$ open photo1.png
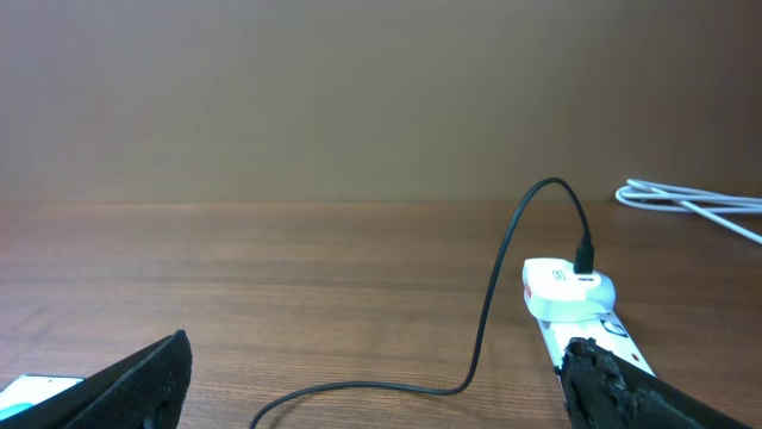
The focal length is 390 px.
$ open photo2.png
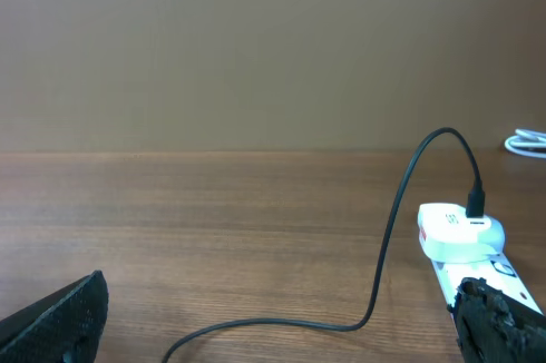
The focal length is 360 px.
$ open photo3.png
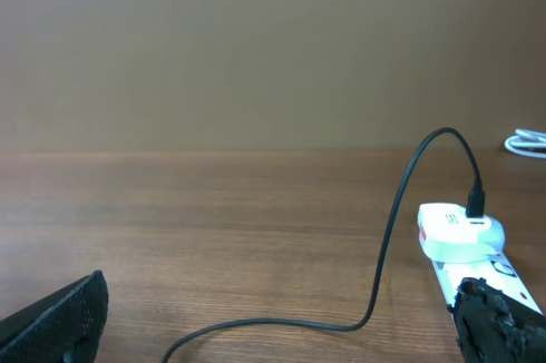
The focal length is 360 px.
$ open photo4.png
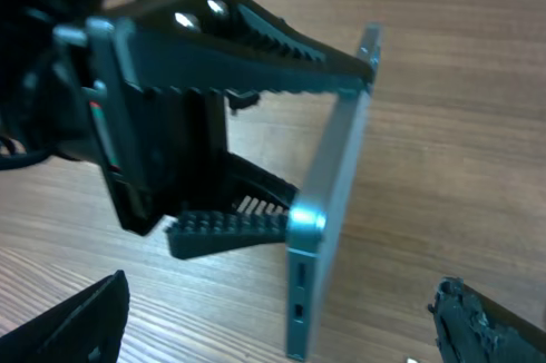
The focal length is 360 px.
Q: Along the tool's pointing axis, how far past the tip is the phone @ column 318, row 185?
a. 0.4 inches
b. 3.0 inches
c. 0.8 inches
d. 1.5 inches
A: a. 0.4 inches
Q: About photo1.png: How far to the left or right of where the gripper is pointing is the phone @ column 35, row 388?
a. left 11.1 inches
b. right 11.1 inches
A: a. left 11.1 inches
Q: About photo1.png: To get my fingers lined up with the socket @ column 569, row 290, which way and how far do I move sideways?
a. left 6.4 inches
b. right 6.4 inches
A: b. right 6.4 inches
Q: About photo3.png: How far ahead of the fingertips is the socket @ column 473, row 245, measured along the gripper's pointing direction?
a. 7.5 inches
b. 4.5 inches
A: a. 7.5 inches
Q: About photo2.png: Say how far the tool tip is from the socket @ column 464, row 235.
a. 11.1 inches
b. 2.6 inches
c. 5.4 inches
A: a. 11.1 inches
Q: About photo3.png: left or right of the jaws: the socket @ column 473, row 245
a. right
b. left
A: a. right
